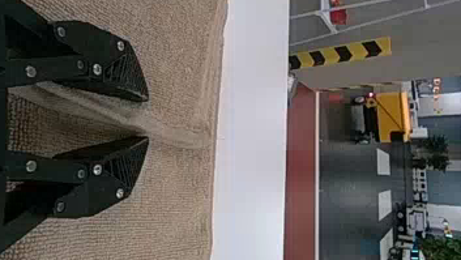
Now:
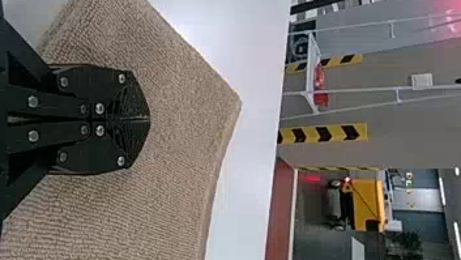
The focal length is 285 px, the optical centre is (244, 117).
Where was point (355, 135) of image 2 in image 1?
[378, 51]
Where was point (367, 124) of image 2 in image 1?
[390, 38]
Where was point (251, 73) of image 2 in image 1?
[250, 24]
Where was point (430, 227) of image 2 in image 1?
[457, 130]
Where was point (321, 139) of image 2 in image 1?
[341, 59]
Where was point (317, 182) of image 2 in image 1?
[341, 100]
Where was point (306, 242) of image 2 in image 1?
[331, 158]
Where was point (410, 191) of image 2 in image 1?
[438, 97]
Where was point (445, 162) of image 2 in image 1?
out of view
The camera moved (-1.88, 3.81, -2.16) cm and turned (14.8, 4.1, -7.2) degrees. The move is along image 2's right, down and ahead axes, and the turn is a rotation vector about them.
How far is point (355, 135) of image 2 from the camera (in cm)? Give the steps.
Match in image 1: (378, 51)
Lens distortion: small
Corrected for the turn = (378, 51) rotated by (-14.8, -4.1, 7.2) degrees = (354, 142)
Shift in y = 142 - 135 = 7 px, too small to triangulate
Depth by eye ~ 199.7 cm
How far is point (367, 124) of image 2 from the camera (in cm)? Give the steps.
Match in image 1: (390, 38)
Lens distortion: small
Corrected for the turn = (390, 38) rotated by (-14.8, -4.1, 7.2) degrees = (365, 131)
Shift in y = 131 - 124 = 7 px, too small to triangulate
Depth by eye ~ 197.0 cm
